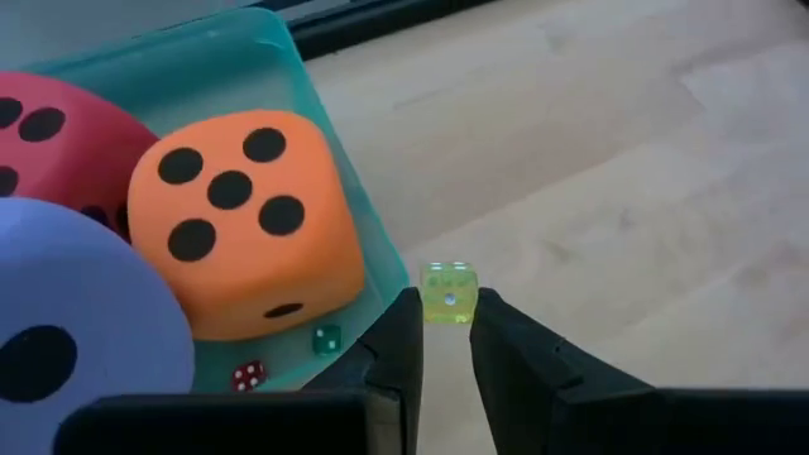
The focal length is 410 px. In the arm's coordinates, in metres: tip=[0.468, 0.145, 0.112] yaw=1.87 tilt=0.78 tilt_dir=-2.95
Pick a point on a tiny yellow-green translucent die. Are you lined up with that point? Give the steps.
Tiny yellow-green translucent die: pixel (448, 286)
Spot straight below the gripper: (445, 302)
Gap right in the picture: about -0.001 m
Gap up in the picture: about 0.003 m
Picture right, in the arm's axes = (cos(yaw), sin(yaw)) = (cos(1.87), sin(1.87)) = (-0.295, 0.956)
Picture up, in the arm's axes = (-sin(yaw), cos(yaw)) = (-0.956, -0.295)
Move = gap right * picture right + gap up * picture up = -0.001 * (-0.295, 0.956) + 0.003 * (-0.956, -0.295) = (-0.003, -0.002) m
Target = tip + move = (0.468, 0.145) + (-0.003, -0.002) = (0.465, 0.143) m
Length of the move = sqrt((-0.003)^2 + (-0.002)^2) = 0.004 m
Lined up (within 0.02 m)? 0.004 < 0.02, so yes
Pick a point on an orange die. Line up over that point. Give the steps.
Orange die: pixel (243, 223)
Spot straight below the gripper: (445, 302)
Gap right in the picture: about -0.068 m
Gap up in the picture: about 0.035 m
Picture right, in the arm's axes = (cos(yaw), sin(yaw)) = (cos(1.87), sin(1.87)) = (-0.295, 0.956)
Picture up, in the arm's axes = (-sin(yaw), cos(yaw)) = (-0.956, -0.295)
Move = gap right * picture right + gap up * picture up = -0.068 * (-0.295, 0.956) + 0.035 * (-0.956, -0.295) = (-0.013, -0.075) m
Target = tip + move = (0.468, 0.145) + (-0.013, -0.075) = (0.455, 0.070) m
Length of the move = sqrt((-0.013)^2 + (-0.075)^2) = 0.076 m
Lined up to begin with (within 0.02 m)? 0.076 >= 0.02, so no
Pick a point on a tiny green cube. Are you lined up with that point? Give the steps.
Tiny green cube: pixel (326, 335)
Spot straight below the gripper: (445, 302)
Gap right in the picture: about -0.041 m
Gap up in the picture: about 0.010 m (as if seen from straight overhead; perspective puts the point's pixel below the landing spot)
Picture right, in the arm's axes = (cos(yaw), sin(yaw)) = (cos(1.87), sin(1.87)) = (-0.295, 0.956)
Picture up, in the arm's axes = (-sin(yaw), cos(yaw)) = (-0.956, -0.295)
Move = gap right * picture right + gap up * picture up = -0.041 * (-0.295, 0.956) + 0.010 * (-0.956, -0.295) = (0.003, -0.042) m
Target = tip + move = (0.468, 0.145) + (0.003, -0.042) = (0.471, 0.103) m
Length of the move = sqrt(0.003^2 + (-0.042)^2) = 0.042 m
Lined up (within 0.02 m)? 0.042 >= 0.02, so no
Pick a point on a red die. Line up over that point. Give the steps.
Red die: pixel (248, 378)
Spot straight below the gripper: (445, 302)
Gap right in the picture: about -0.078 m
Gap up in the picture: about -0.012 m
Picture right, in the arm's axes = (cos(yaw), sin(yaw)) = (cos(1.87), sin(1.87)) = (-0.295, 0.956)
Picture up, in the arm's axes = (-sin(yaw), cos(yaw)) = (-0.956, -0.295)
Move = gap right * picture right + gap up * picture up = -0.078 * (-0.295, 0.956) + (-0.012) * (-0.956, -0.295) = (0.034, -0.071) m
Target = tip + move = (0.468, 0.145) + (0.034, -0.071) = (0.502, 0.074) m
Length of the move = sqrt(0.034^2 + (-0.071)^2) = 0.079 m
Lined up to begin with (within 0.02 m)? 0.079 >= 0.02, so no
